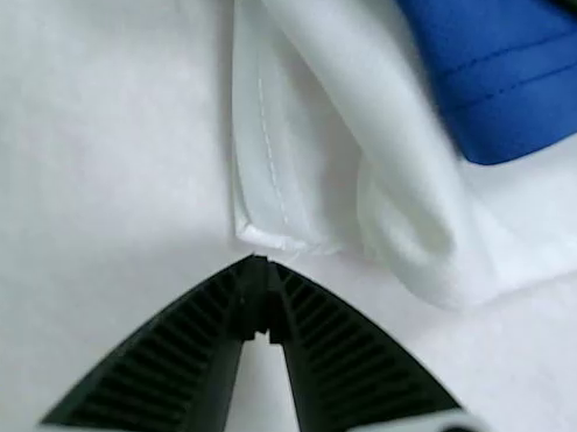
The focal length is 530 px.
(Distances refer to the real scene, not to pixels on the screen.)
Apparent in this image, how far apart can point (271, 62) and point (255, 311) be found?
0.069 meters

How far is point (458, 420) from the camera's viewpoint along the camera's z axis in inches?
3.12

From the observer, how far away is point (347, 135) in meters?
0.142

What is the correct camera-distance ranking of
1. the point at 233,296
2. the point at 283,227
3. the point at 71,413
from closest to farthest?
the point at 71,413, the point at 233,296, the point at 283,227

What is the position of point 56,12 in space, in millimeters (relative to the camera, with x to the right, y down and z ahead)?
(-68, -60, 155)

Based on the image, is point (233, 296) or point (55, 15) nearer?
point (233, 296)

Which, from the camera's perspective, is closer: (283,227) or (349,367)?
(349,367)

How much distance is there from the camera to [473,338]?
13.5 cm

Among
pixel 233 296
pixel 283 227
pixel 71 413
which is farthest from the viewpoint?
pixel 283 227

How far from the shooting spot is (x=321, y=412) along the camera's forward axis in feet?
0.276

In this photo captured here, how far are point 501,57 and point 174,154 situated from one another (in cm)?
8.7

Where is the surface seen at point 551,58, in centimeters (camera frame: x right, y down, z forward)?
(6.0, -3.6, 11.9)

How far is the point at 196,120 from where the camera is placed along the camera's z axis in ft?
0.482

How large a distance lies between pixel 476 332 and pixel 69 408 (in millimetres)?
96

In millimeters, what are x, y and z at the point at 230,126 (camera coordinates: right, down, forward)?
(-16, -25, 146)

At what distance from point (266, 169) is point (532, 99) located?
0.220 ft

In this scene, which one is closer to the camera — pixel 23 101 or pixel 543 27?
pixel 543 27

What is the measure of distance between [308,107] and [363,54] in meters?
0.025

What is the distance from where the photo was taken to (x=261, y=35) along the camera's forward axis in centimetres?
14.6

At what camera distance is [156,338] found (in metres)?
0.100

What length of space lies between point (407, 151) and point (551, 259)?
48mm

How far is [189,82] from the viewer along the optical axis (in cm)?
14.8

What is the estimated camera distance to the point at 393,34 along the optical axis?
0.123 metres
